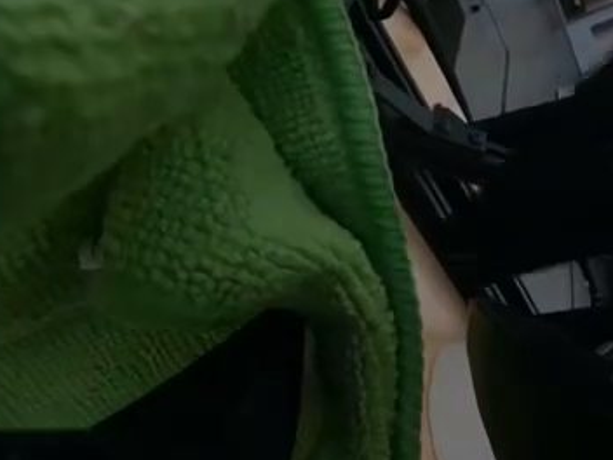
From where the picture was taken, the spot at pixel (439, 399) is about 34.0 centimeters away.
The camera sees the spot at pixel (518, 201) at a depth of 7.5 centimeters.
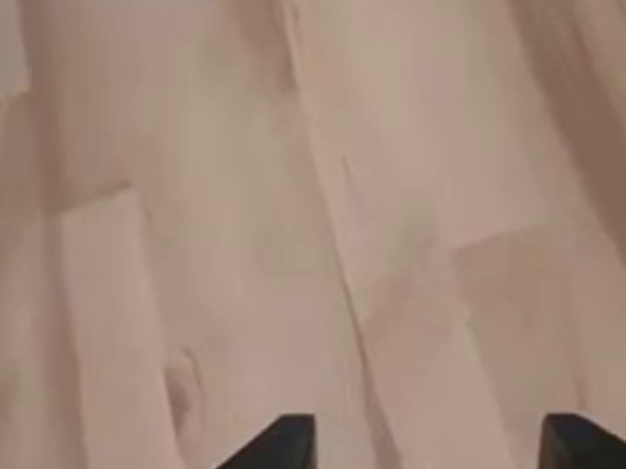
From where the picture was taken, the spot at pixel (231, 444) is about 41.2 centimeters away.
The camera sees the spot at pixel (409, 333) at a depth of 41.1 centimeters.
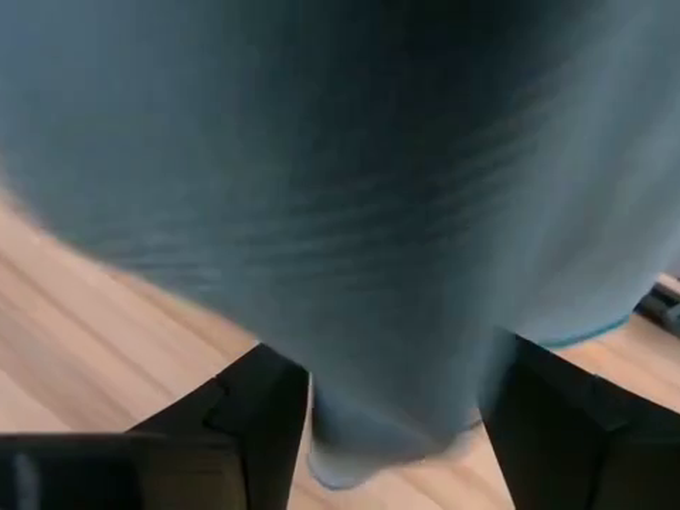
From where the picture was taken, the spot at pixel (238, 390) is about 7.0 centimeters away.
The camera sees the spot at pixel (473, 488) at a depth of 28.1 centimeters.
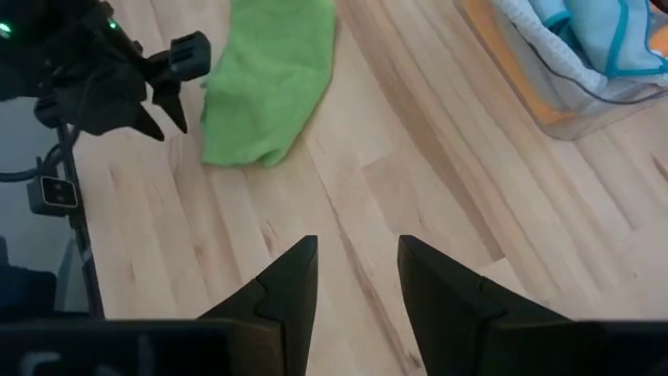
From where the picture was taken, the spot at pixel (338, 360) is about 35.2 centimeters away.
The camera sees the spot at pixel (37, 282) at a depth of 98.3 centimeters.
